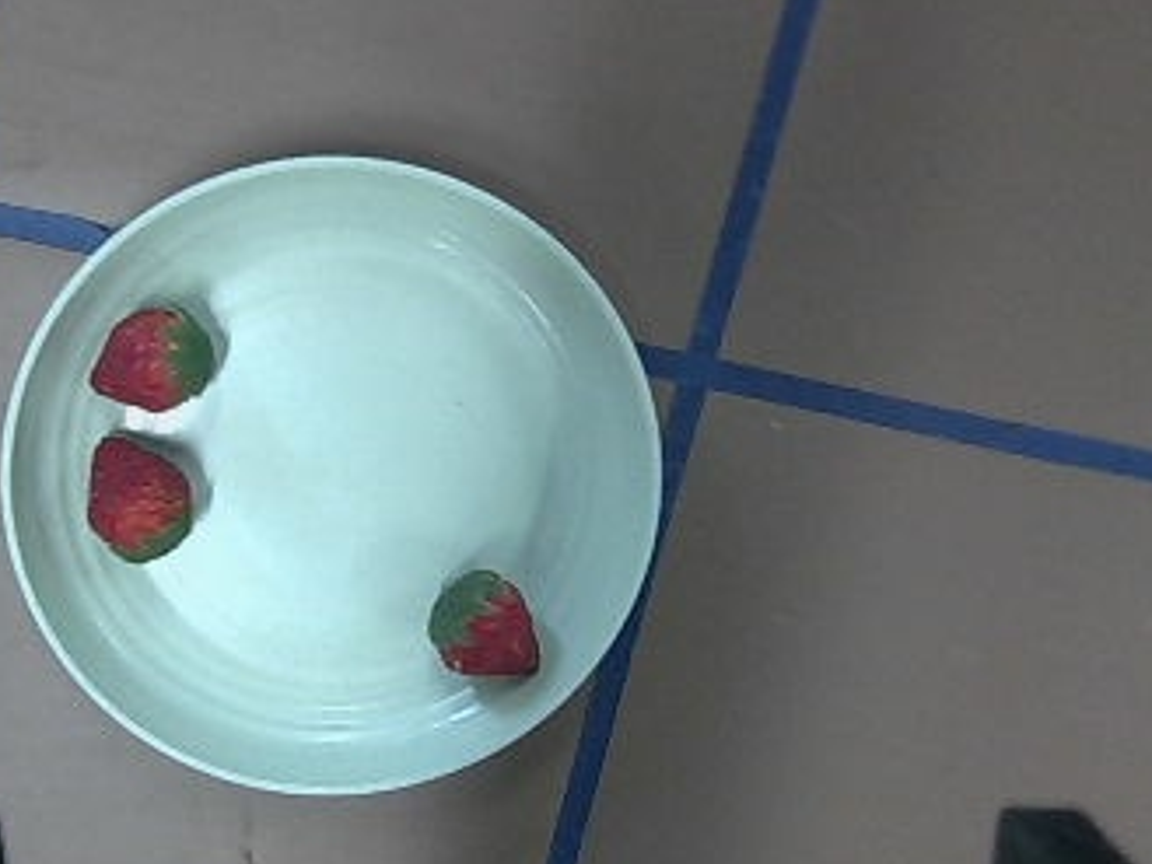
**Verify: width of the small red green-capped strawberry located at (477,624) > 1 cm?**
yes

**Let's figure out how wide the plate located at (425,407) is.**
19.7 cm

**Checking: how far is the small red green-capped strawberry located at (477,624) from my camera right now?**
49.5 cm

